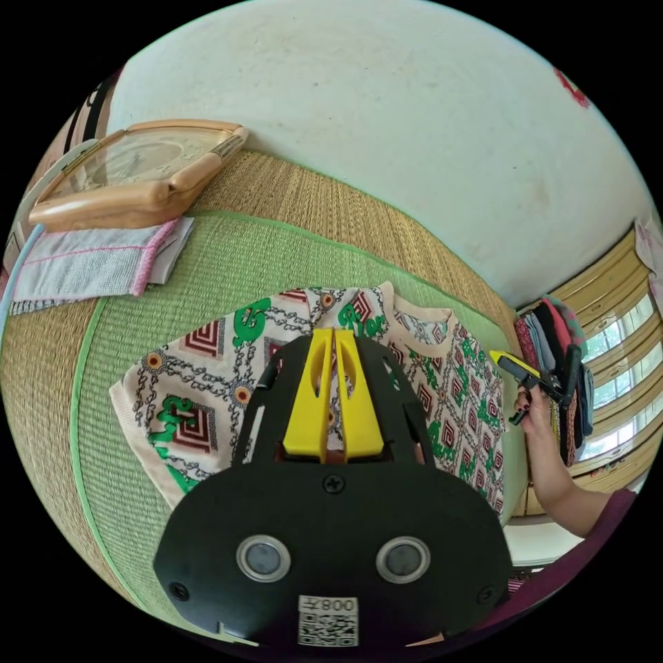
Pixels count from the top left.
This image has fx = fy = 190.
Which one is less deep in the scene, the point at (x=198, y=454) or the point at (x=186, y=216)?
point at (x=198, y=454)
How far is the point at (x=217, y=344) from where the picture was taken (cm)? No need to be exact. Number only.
17
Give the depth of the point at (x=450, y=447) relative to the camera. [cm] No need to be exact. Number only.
27
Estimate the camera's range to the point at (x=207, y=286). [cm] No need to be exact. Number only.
18
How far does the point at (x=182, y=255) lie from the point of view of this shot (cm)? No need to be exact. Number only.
18
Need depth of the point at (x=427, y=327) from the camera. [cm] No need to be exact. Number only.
34
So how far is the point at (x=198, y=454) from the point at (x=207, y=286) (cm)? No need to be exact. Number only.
17
